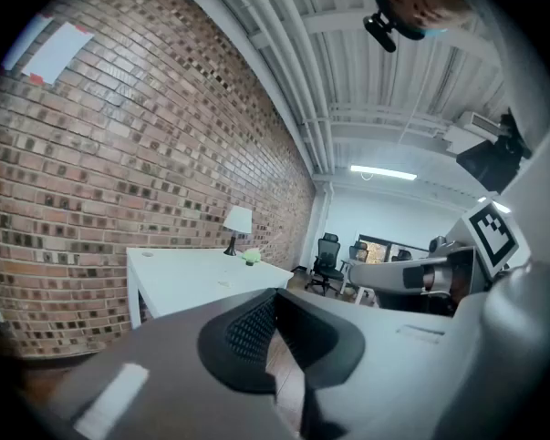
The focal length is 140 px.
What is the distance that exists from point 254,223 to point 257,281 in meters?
0.84

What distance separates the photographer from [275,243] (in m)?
2.00

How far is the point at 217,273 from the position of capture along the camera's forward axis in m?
0.59

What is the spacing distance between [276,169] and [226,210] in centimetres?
89.0

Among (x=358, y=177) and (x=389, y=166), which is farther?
(x=358, y=177)

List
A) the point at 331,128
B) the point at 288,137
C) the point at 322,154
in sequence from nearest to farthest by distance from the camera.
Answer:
the point at 288,137
the point at 331,128
the point at 322,154

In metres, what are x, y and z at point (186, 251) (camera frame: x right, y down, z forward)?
(-0.529, 0.192, 0.728)

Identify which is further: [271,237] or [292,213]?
[292,213]

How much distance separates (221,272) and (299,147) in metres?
2.22

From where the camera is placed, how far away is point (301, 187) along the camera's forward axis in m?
2.59

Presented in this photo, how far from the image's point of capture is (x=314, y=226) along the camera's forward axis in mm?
3676

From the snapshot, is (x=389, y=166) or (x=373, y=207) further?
(x=373, y=207)

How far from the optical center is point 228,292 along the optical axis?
1.523 feet

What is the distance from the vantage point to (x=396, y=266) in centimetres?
9.7

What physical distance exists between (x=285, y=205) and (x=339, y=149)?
186.1 cm

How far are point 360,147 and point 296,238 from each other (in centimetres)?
231.0

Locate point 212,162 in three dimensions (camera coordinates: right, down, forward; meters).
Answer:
(-0.419, -0.391, 0.846)

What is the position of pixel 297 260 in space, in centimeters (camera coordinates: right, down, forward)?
(58.8, 103.5, 344.3)

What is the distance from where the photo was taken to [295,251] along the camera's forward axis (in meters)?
3.10

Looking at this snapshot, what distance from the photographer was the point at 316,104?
137.6 centimetres

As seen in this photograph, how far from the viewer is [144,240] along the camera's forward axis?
0.55 metres

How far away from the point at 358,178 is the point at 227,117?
3.02 meters

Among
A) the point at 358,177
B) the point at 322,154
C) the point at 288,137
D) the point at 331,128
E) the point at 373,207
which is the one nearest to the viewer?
the point at 288,137
